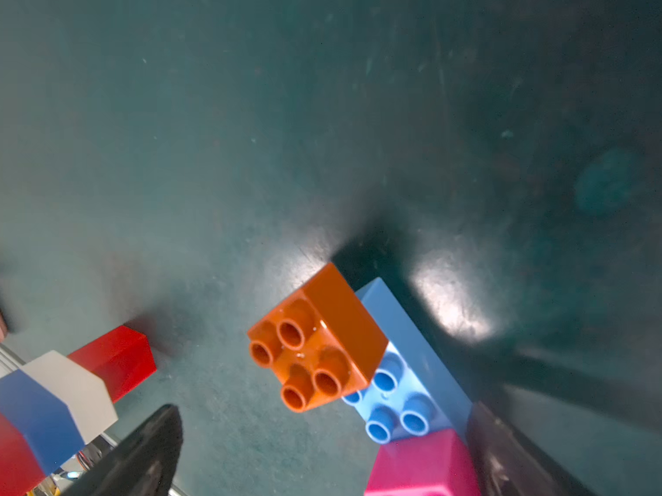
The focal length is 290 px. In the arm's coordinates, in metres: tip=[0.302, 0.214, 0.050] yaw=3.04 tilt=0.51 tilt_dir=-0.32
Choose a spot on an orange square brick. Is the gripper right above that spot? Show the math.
Orange square brick: at (317, 340)
Going straight down, the gripper lands at: (337, 389)
Offset right in the image ≈ 0.000 m
Offset up in the image ≈ 0.030 m
Image right, in the arm's axes = (cos(yaw), sin(yaw)) = (cos(3.04), sin(3.04)) = (-0.995, 0.101)
Image up, in the arm's axes = (-sin(yaw), cos(yaw)) = (-0.101, -0.995)
Move = offset right × image right + offset up × image up = 0.000 × (-0.995, 0.101) + 0.030 × (-0.101, -0.995) = (-0.003, -0.030) m
Goal = tip + move = (0.302, 0.214) + (-0.003, -0.030) = (0.299, 0.184) m
Distance to move = √((-0.003)² + (-0.030)²) = 0.030 m
Lined up (within 0.02 m)? 0.030 ≥ 0.02, so no
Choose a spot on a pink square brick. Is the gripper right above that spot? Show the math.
Pink square brick: at (422, 487)
Going straight down, the gripper lands at: (337, 389)
Offset right in the image ≈ 0.033 m
Offset up in the image ≈ -0.007 m
Image right, in the arm's axes = (cos(yaw), sin(yaw)) = (cos(3.04), sin(3.04)) = (-0.995, 0.101)
Image up, in the arm's axes = (-sin(yaw), cos(yaw)) = (-0.101, -0.995)
Move = offset right × image right + offset up × image up = 0.033 × (-0.995, 0.101) + (-0.007) × (-0.101, -0.995) = (-0.032, 0.010) m
Goal = tip + move = (0.302, 0.214) + (-0.032, 0.010) = (0.270, 0.224) m
Distance to move = √((-0.032)² + 0.010²) = 0.034 m
Lined up (within 0.02 m)? 0.034 ≥ 0.02, so no
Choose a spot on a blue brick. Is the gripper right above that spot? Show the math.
Blue brick: at (32, 409)
Going straight down, the gripper lands at: (337, 389)
Offset right in the image ≈ -0.166 m
Offset up in the image ≈ -0.052 m
Image right, in the arm's axes = (cos(yaw), sin(yaw)) = (cos(3.04), sin(3.04)) = (-0.995, 0.101)
Image up, in the arm's axes = (-sin(yaw), cos(yaw)) = (-0.101, -0.995)
Move = offset right × image right + offset up × image up = -0.166 × (-0.995, 0.101) + (-0.052) × (-0.101, -0.995) = (0.170, 0.035) m
Goal = tip + move = (0.302, 0.214) + (0.170, 0.035) = (0.472, 0.249) m
Distance to move = √(0.170² + 0.035²) = 0.174 m
Lined up (within 0.02 m)? 0.174 ≥ 0.02, so no
